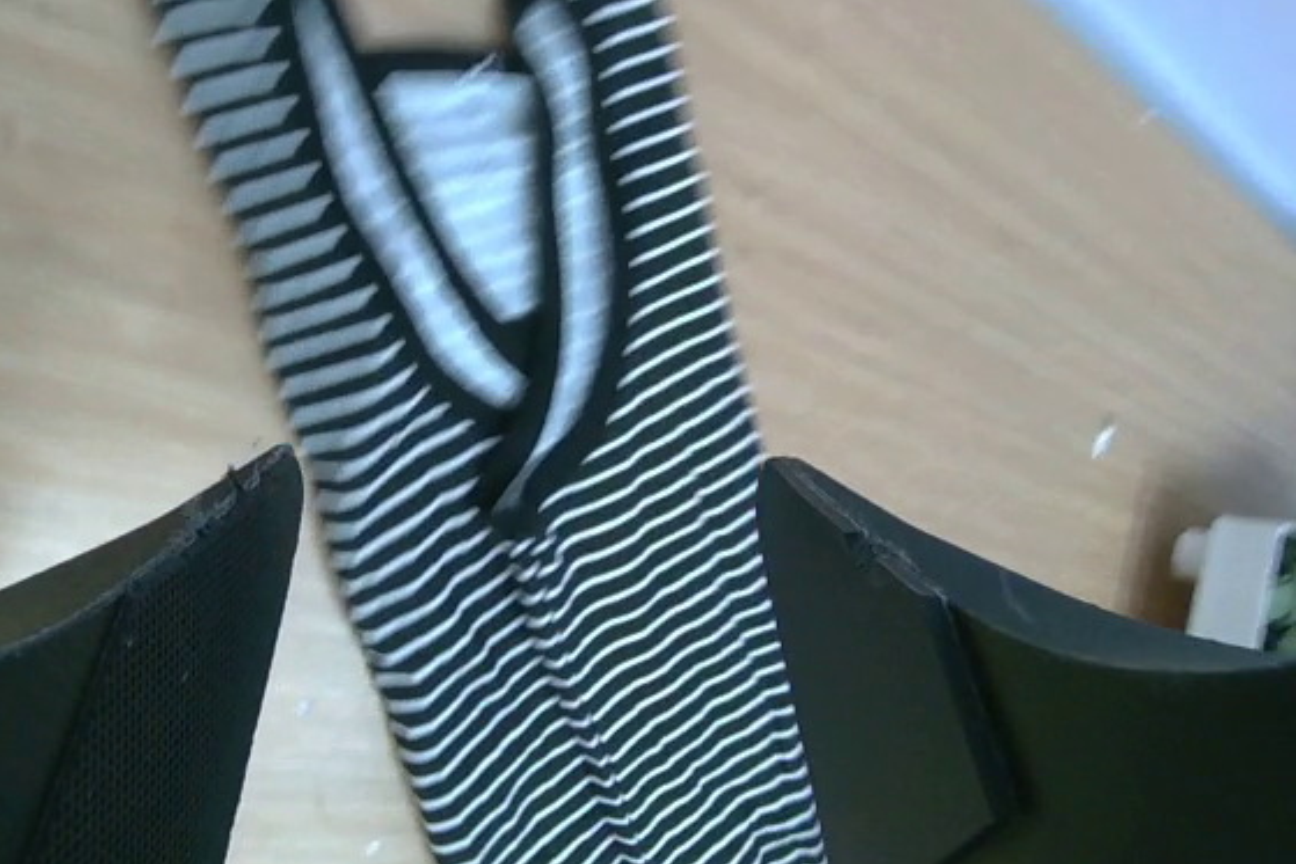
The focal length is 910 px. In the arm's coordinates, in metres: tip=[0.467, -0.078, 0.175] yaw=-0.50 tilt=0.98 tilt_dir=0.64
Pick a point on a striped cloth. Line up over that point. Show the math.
Striped cloth: pixel (511, 374)
Where the gripper would land: (269, 403)
Error right in the picture ≈ 0.082 m
Error up in the picture ≈ 0.007 m
Picture right, in the arm's axes = (cos(yaw), sin(yaw)) = (cos(-0.50), sin(-0.50)) = (0.878, -0.479)
Picture up, in the arm's axes = (-sin(yaw), cos(yaw)) = (0.479, 0.878)
Move = error right × picture right + error up × picture up = 0.082 × (0.878, -0.479) + 0.007 × (0.479, 0.878) = (0.075, -0.033) m
Target = tip + move = (0.467, -0.078) + (0.075, -0.033) = (0.542, -0.111) m
Length of the move = √(0.075² + (-0.033)²) = 0.082 m
Lined up before the move (within 0.02 m)? 0.082 ≥ 0.02, so no
